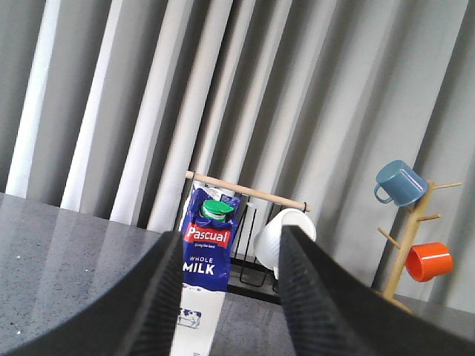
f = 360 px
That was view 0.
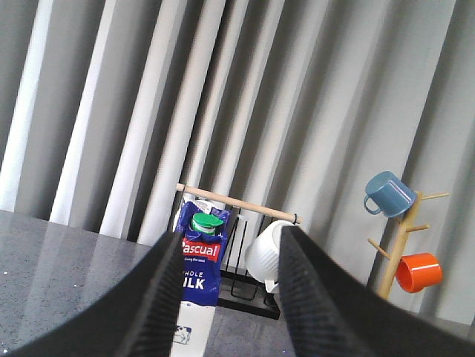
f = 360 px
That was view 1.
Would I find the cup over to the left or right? right
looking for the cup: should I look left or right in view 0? right
